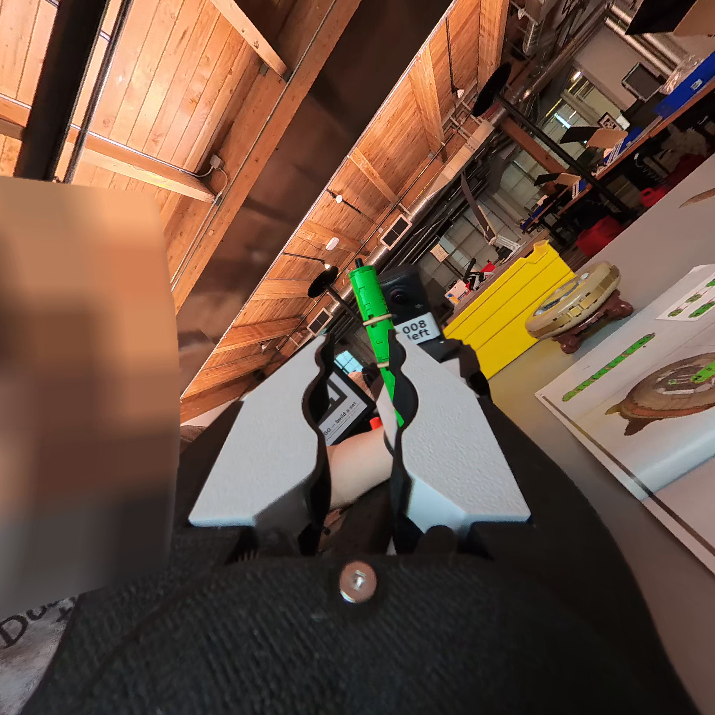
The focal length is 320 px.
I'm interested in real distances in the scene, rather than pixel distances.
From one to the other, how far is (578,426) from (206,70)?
3.468 metres

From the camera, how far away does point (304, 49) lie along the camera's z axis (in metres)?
2.671

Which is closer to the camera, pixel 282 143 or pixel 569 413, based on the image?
pixel 569 413

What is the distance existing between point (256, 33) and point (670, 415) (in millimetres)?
3282

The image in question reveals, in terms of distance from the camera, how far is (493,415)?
3.43 inches

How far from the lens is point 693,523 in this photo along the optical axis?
121mm

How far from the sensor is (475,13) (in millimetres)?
4320

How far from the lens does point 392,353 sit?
0.121 metres

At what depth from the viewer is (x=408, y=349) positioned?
117 millimetres

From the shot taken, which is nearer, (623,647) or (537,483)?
(623,647)

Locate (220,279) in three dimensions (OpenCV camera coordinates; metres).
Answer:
(-1.464, -0.831, 3.440)

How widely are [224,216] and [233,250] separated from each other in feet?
1.075

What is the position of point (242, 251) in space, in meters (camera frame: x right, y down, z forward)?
(-1.170, -1.072, 3.288)

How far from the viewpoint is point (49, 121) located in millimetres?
1741

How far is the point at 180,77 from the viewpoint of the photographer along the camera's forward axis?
7.929 ft

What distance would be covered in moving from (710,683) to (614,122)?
5851 millimetres

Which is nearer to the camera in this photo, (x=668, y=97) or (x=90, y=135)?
(x=668, y=97)

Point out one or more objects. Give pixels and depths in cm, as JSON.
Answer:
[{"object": "stalk", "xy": [370, 307], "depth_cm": 18.0}, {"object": "yellow bin", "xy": [513, 307], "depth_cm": 46.3}]
